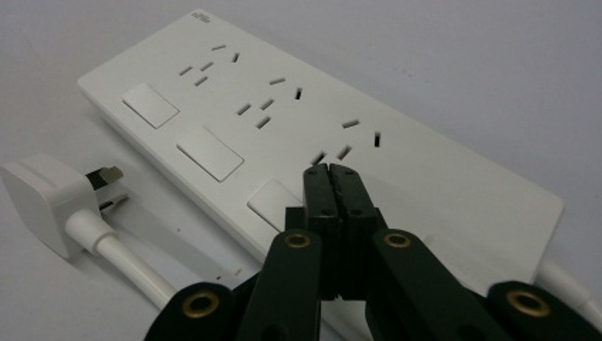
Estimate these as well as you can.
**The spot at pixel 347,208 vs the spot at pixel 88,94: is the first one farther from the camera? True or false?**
False.

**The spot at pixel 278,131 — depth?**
13 cm.

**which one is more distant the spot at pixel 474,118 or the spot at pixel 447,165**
The spot at pixel 474,118.

